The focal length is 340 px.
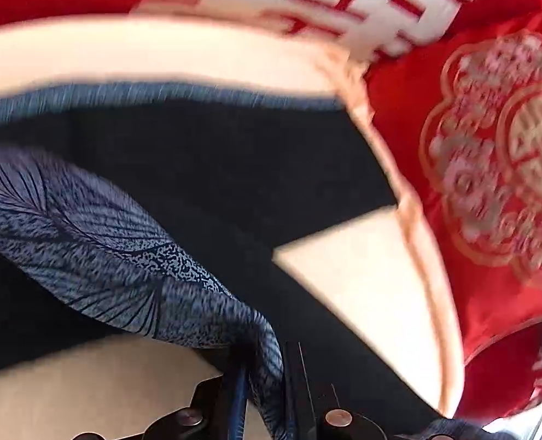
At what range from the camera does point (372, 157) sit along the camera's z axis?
0.351 metres

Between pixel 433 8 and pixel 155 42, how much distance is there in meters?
0.345

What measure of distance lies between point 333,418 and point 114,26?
33.4 centimetres

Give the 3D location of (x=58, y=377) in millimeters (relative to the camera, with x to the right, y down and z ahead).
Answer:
(-110, 78, 134)

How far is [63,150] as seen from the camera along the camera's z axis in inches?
7.06

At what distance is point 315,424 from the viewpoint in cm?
6.9

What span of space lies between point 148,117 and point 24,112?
9.0 centimetres

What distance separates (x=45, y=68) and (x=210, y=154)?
0.517 feet

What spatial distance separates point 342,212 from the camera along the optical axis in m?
0.297

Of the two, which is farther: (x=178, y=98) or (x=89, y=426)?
(x=178, y=98)

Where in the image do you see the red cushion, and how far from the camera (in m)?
(520, 160), 0.299 m

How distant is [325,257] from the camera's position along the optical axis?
0.883 ft

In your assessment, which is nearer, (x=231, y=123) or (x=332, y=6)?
(x=231, y=123)

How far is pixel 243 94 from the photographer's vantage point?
0.295 metres

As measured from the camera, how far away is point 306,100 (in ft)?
1.105

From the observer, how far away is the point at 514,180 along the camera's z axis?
30.4cm

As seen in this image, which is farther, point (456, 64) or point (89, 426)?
point (456, 64)

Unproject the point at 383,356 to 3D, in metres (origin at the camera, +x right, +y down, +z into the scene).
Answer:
(0.100, 0.116, 0.265)
